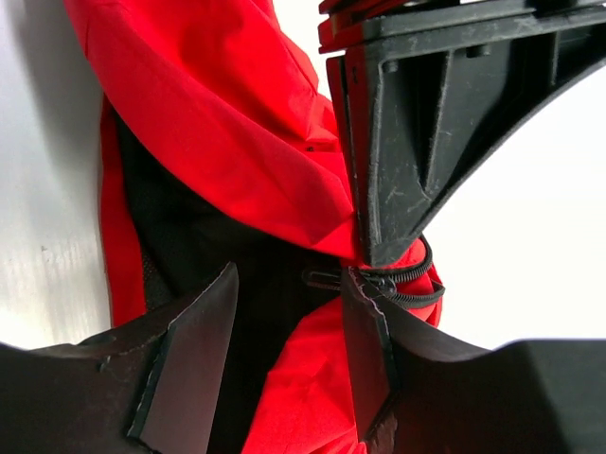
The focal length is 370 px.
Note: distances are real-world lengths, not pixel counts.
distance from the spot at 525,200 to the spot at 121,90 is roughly 0.707 m
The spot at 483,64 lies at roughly 0.117 m from the camera.
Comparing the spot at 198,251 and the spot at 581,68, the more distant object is the spot at 198,251.
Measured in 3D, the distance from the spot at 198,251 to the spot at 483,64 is 0.204 m.
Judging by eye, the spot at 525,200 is 0.668 m from the camera.
